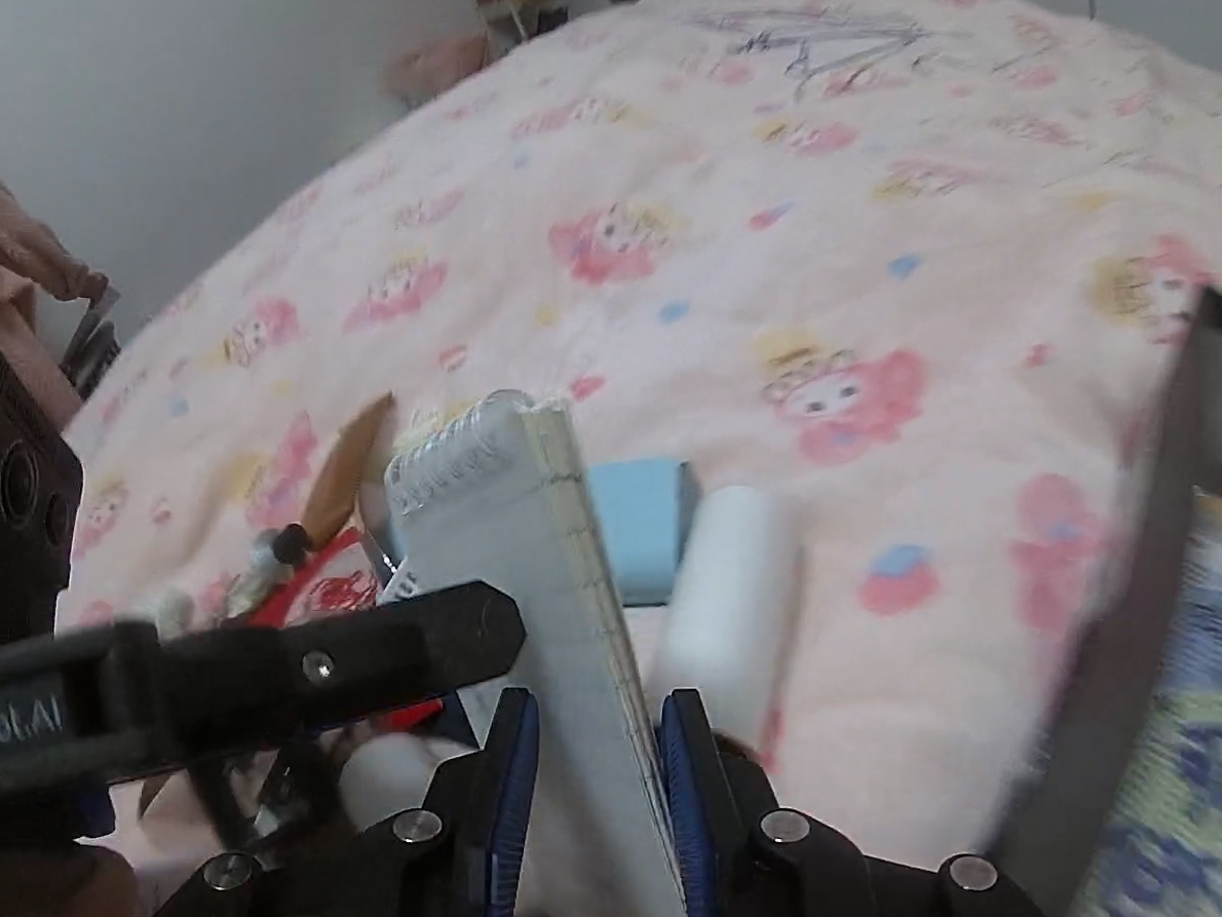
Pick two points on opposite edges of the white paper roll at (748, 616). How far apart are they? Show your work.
Physical span ≈ 4.1 cm
Edges: (672, 596), (790, 628)
Span in the image = √((790 - 672)² + (628 - 596)²) = 122 px
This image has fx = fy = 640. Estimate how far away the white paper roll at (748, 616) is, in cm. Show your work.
Distance from the camera = focal length × physical span / span in the image = 640 × 4.1 / 122 = 21.5 cm
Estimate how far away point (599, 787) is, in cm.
10.9
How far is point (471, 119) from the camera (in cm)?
66.5
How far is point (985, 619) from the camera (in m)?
0.18
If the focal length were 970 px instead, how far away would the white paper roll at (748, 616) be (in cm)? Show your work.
Distance from the camera = focal length × physical span / span in the image = 970 × 4.1 / 122 = 32.6 cm
